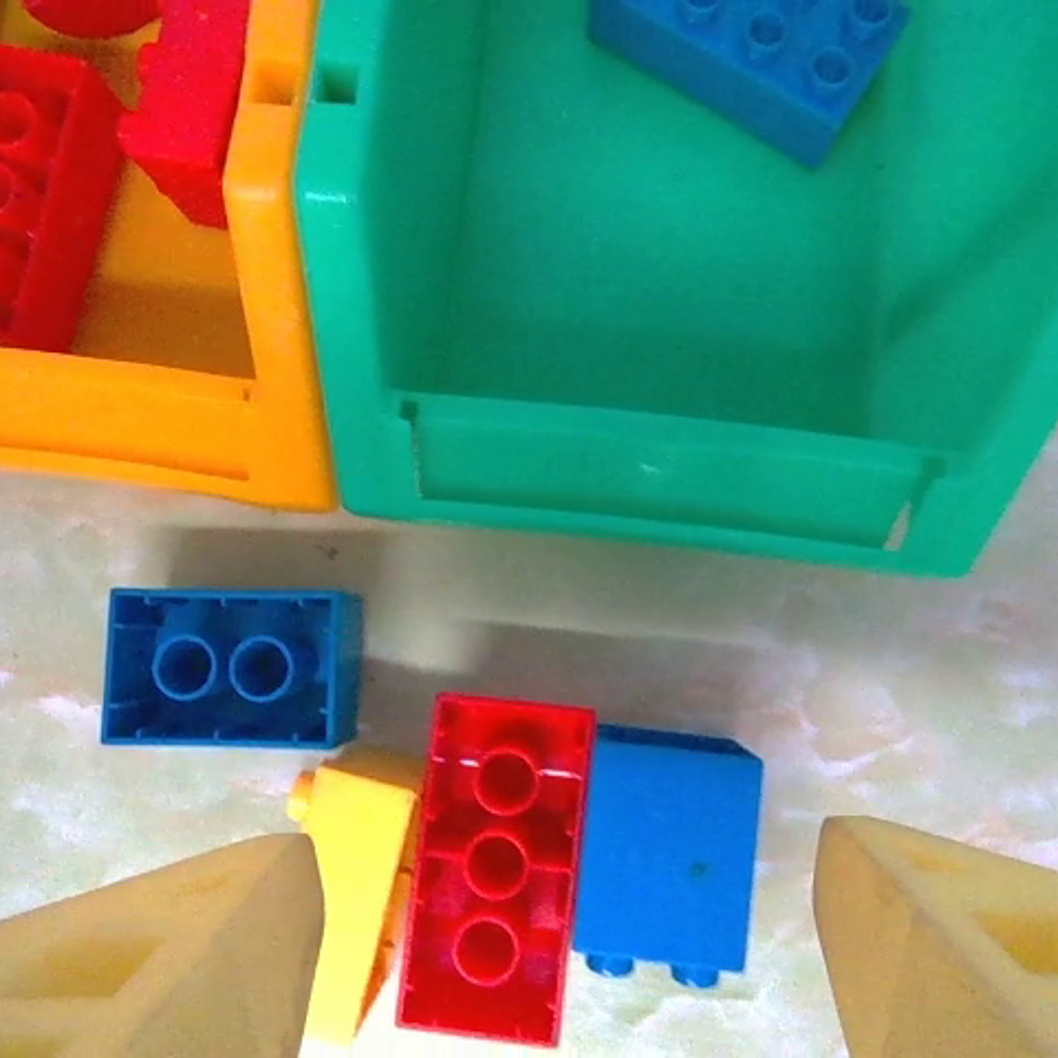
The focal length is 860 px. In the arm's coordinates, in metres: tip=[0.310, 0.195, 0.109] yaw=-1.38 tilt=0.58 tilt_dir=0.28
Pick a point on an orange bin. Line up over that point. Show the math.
Orange bin: pixel (82, 417)
Going straight down, the gripper lands at: (585, 779)
Gap right in the picture ≈ -0.093 m
Gap up in the picture ≈ 0.069 m
Picture right, in the arm's axes = (cos(yaw), sin(yaw)) = (cos(-1.38), sin(-1.38)) = (0.190, -0.982)
Picture up, in the arm's axes = (-sin(yaw), cos(yaw)) = (0.982, 0.190)
Move = gap right · picture right + gap up · picture up = -0.093 · (0.190, -0.982) + 0.069 · (0.982, 0.190) = (0.050, 0.104) m
New position = tip + move = (0.310, 0.195) + (0.050, 0.104) = (0.360, 0.299) m
Distance to move = √(0.050² + 0.104²) = 0.115 m
Lined up before moving (within 0.02 m)? 0.115 ≥ 0.02, so no
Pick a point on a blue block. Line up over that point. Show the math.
Blue block: pixel (675, 838)
Going straight down, the gripper lands at: (585, 779)
Gap right in the picture ≈ 0.016 m
Gap up in the picture ≈ -0.010 m
Picture right, in the arm's axes = (cos(yaw), sin(yaw)) = (cos(-1.38), sin(-1.38)) = (0.190, -0.982)
Picture up, in the arm's axes = (-sin(yaw), cos(yaw)) = (0.982, 0.190)
Move = gap right · picture right + gap up · picture up = 0.016 · (0.190, -0.982) + (-0.010) · (0.982, 0.190) = (-0.007, -0.018) m
New position = tip + move = (0.310, 0.195) + (-0.007, -0.018) = (0.303, 0.177) m
Distance to move = √((-0.007)² + (-0.018)²) = 0.019 m
Lined up before moving (within 0.02 m)? 0.019 < 0.02, so yes
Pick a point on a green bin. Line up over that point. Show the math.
Green bin: pixel (633, 463)
Going straight down, the gripper lands at: (585, 779)
Gap right in the picture ≈ 0.010 m
Gap up in the picture ≈ 0.057 m
Picture right, in the arm's axes = (cos(yaw), sin(yaw)) = (cos(-1.38), sin(-1.38)) = (0.190, -0.982)
Picture up, in the arm's axes = (-sin(yaw), cos(yaw)) = (0.982, 0.190)
Move = gap right · picture right + gap up · picture up = 0.010 · (0.190, -0.982) + 0.057 · (0.982, 0.190) = (0.058, 0.001) m
New position = tip + move = (0.310, 0.195) + (0.058, 0.001) = (0.368, 0.196) m
Distance to move = √(0.058² + 0.001²) = 0.058 m
Lined up before moving (within 0.02 m)? 0.058 ≥ 0.02, so no
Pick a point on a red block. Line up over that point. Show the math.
Red block: pixel (494, 862)
Going straight down, the gripper lands at: (585, 779)
Gap right in the picture ≈ -0.019 m
Gap up in the picture ≈ -0.018 m
Picture right, in the arm's axes = (cos(yaw), sin(yaw)) = (cos(-1.38), sin(-1.38)) = (0.190, -0.982)
Picture up, in the arm's axes = (-sin(yaw), cos(yaw)) = (0.982, 0.190)
Move = gap right · picture right + gap up · picture up = -0.019 · (0.190, -0.982) + (-0.018) · (0.982, 0.190) = (-0.021, 0.015) m
New position = tip + move = (0.310, 0.195) + (-0.021, 0.015) = (0.289, 0.210) m
Distance to move = √((-0.021)² + 0.015²) = 0.026 m
Lined up before moving (within 0.02 m)? 0.026 ≥ 0.02, so no
